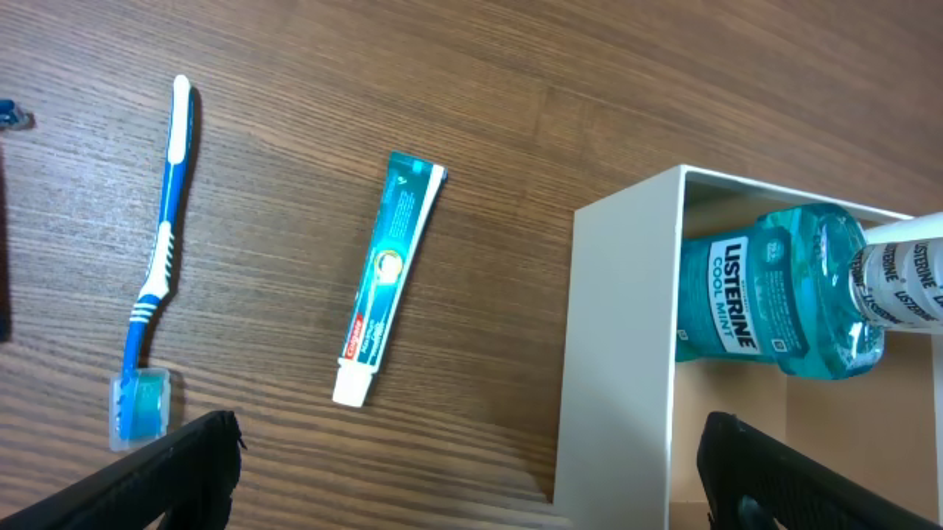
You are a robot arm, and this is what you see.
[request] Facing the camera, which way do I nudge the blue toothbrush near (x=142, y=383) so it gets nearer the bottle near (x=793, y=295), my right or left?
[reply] Left.
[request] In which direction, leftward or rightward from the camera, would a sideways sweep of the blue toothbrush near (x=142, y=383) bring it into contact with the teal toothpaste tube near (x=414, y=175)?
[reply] Rightward.
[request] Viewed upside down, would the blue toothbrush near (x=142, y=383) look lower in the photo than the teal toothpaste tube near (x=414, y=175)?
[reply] No.
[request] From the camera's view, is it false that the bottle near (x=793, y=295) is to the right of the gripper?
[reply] No.
